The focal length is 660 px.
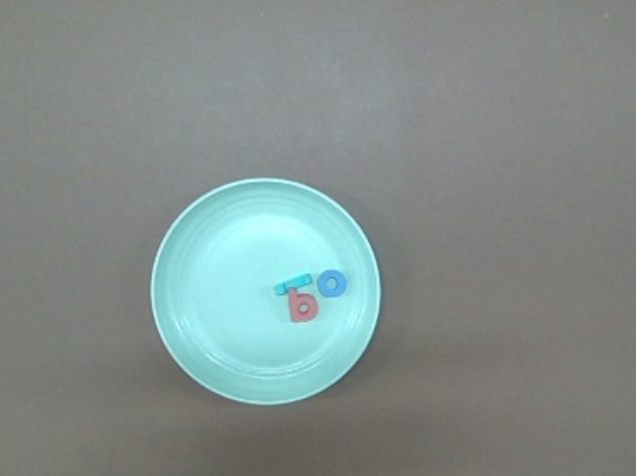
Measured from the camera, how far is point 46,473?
59.5cm

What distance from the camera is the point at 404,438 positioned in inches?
23.56

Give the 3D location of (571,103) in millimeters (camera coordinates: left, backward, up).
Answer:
(-227, -587, 120)

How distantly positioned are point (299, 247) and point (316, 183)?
59 mm

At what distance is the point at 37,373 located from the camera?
1.936 feet

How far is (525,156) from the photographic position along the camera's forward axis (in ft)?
1.931

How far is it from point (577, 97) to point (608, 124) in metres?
0.037

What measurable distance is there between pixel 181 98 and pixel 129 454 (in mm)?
324

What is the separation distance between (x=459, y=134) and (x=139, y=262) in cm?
30.7

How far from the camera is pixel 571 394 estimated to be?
599 mm

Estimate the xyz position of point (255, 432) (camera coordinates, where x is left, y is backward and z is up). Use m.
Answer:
(0.058, -0.596, -0.181)

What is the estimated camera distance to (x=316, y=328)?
1.917ft

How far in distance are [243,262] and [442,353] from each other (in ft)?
0.657

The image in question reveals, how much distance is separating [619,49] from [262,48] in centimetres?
31.8

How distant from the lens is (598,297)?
59.5cm

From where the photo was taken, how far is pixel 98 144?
0.581 m

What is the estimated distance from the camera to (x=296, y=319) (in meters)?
0.584

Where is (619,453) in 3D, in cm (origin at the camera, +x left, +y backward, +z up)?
(-29.2, -60.3, -20.8)
